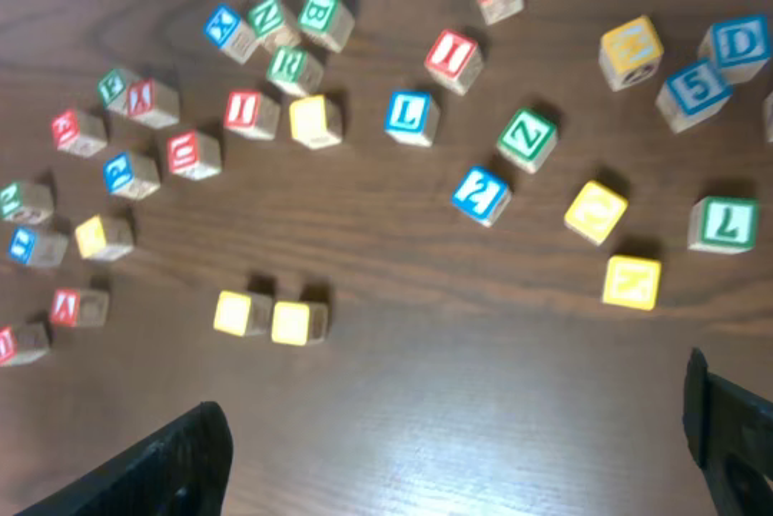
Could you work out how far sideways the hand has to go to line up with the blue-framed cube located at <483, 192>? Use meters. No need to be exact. Just about 0.03 m right.
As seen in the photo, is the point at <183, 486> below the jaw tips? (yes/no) Yes.
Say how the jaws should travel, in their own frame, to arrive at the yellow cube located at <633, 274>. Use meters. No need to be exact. Measured from the fingertips in gripper coordinates, the yellow cube located at <633, 274> lies 0.12 m right, 0.06 m down and 0.19 m forward.
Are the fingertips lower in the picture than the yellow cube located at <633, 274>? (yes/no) Yes.
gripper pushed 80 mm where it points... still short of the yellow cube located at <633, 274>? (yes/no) Yes
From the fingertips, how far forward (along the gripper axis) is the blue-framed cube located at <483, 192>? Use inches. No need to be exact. Roughly 10 in ahead of the tips.
